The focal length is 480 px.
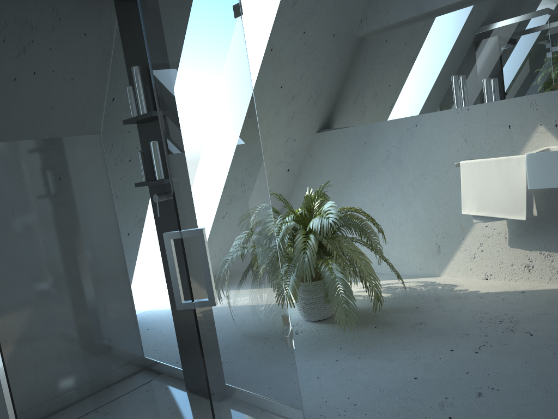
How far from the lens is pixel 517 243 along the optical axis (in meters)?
3.24

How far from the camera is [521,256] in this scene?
3.24 metres

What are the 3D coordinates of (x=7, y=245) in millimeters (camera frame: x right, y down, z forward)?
(-1304, 174, 2319)

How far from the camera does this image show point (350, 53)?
388 centimetres

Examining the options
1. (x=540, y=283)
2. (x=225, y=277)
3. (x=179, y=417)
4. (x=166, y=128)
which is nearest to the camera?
(x=166, y=128)

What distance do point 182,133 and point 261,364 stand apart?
2.39 ft

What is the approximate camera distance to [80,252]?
8.45 ft

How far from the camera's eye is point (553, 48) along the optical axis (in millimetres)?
2992

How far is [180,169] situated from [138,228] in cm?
177

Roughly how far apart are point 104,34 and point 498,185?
2448 millimetres

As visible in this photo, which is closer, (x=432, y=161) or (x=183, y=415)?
(x=183, y=415)

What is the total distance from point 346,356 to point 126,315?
125 centimetres

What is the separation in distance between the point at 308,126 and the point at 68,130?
2.06 m

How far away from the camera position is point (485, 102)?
3243mm

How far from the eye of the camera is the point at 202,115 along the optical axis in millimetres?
1119

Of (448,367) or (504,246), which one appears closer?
(448,367)

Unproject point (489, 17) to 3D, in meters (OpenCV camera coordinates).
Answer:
(1.40, -1.27, 3.20)

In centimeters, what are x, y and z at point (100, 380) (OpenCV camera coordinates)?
(-97, 93, 263)

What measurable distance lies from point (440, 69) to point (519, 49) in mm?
539

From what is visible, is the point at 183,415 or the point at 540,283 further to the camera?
the point at 540,283

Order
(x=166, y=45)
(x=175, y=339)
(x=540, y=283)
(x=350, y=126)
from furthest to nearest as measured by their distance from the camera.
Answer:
(x=350, y=126) → (x=540, y=283) → (x=175, y=339) → (x=166, y=45)

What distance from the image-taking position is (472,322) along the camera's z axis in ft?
9.01

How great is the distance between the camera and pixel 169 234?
0.90 metres
